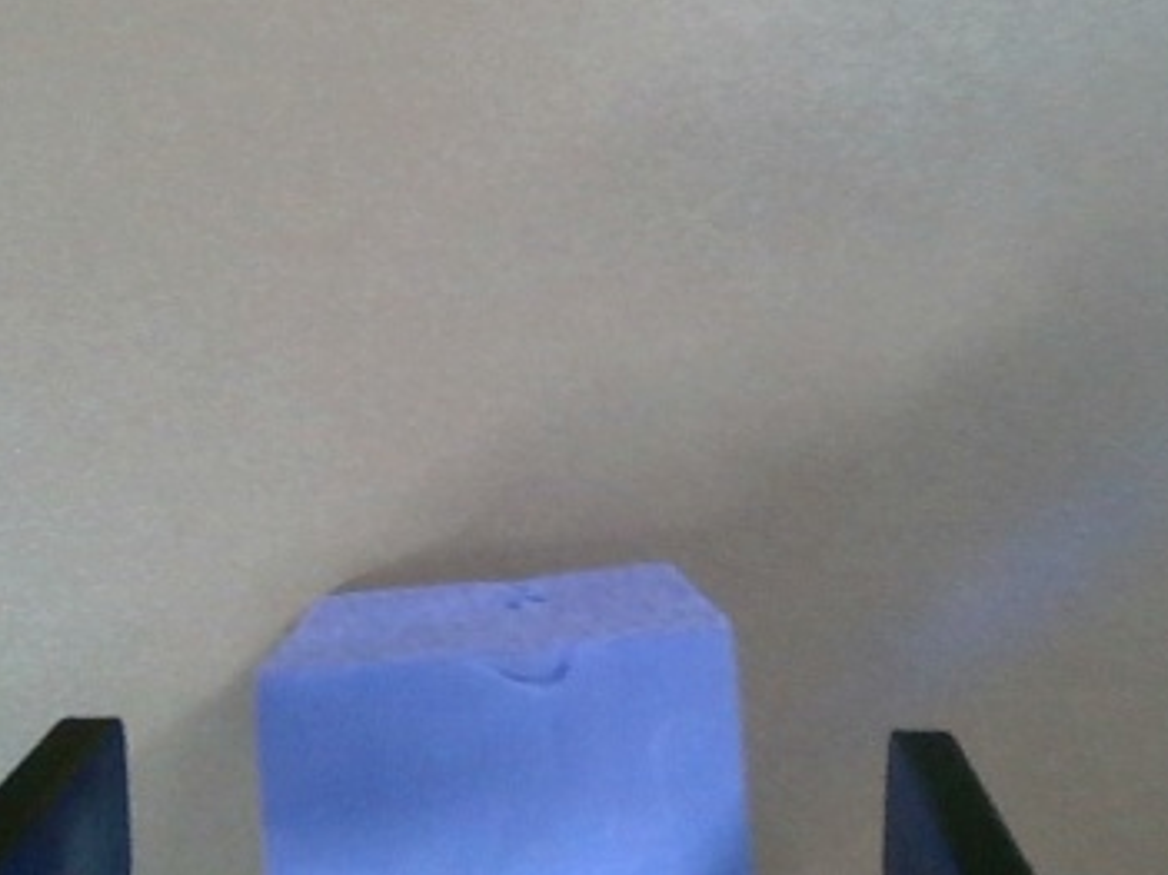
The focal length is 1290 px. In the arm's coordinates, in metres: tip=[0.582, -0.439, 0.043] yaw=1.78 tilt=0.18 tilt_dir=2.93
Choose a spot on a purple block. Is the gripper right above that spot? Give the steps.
Purple block: pixel (500, 760)
Going straight down, the gripper lands at: (508, 794)
Offset right in the picture ≈ -0.001 m
Offset up in the picture ≈ 0.007 m
Picture right, in the arm's axes = (cos(yaw), sin(yaw)) = (cos(1.78), sin(1.78)) = (-0.208, 0.978)
Picture up, in the arm's axes = (-sin(yaw), cos(yaw)) = (-0.978, -0.208)
Move = offset right × picture right + offset up × picture up = -0.001 × (-0.208, 0.978) + 0.007 × (-0.978, -0.208) = (-0.007, -0.002) m
Target = tip + move = (0.582, -0.439) + (-0.007, -0.002) = (0.575, -0.441) m
Distance to move = √((-0.007)² + (-0.002)²) = 0.007 m
Lined up (within 0.02 m)? 0.007 < 0.02, so yes
